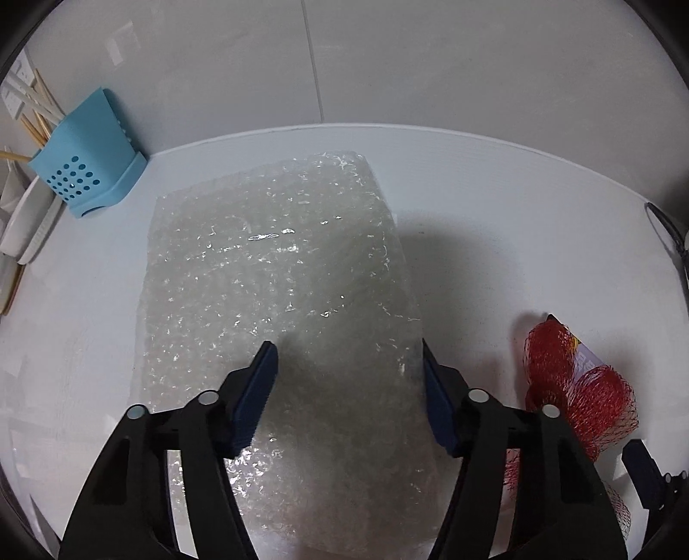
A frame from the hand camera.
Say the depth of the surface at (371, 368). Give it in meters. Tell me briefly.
From the viewpoint of this photo, the surface at (371, 368) is 0.123 m away.
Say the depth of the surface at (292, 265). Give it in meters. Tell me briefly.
From the viewpoint of this photo, the surface at (292, 265) is 0.152 m away.
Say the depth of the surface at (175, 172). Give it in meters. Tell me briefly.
From the viewpoint of this photo, the surface at (175, 172) is 0.215 m away.
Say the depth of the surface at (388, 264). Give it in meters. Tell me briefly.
From the viewpoint of this photo, the surface at (388, 264) is 0.146 m away.
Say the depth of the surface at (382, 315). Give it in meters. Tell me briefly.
From the viewpoint of this photo, the surface at (382, 315) is 0.134 m away.
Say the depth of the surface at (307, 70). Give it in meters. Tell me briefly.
From the viewpoint of this photo, the surface at (307, 70) is 0.165 m away.
